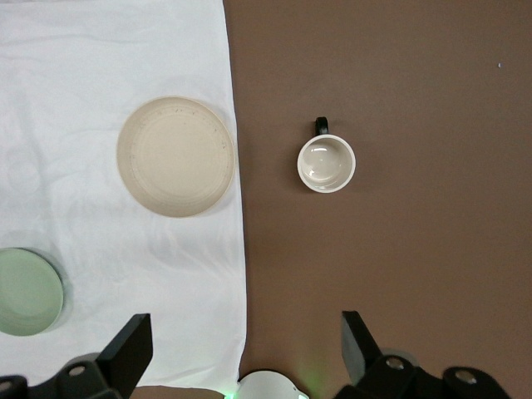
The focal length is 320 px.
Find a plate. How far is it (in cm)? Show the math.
Location: (174, 150)
Endpoints: (132, 114), (218, 199)
Size in pixels = sqrt((218 - 132)**2 + (199 - 114)**2) = 121 px
Real size ~ 21.7 cm
Depth = focal length * real size / size in pixels = 320 * 21.7 / 121 = 57.4 cm
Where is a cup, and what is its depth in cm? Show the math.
Location: (326, 160)
Endpoints: (313, 190), (339, 137)
Size in pixels = sqrt((339 - 313)**2 + (190 - 137)**2) = 59 px
Real size ~ 10.3 cm
Depth = focal length * real size / size in pixels = 320 * 10.3 / 59 = 55.9 cm
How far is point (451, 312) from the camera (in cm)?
62.2
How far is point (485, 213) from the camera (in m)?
0.587
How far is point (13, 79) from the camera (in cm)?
58.5
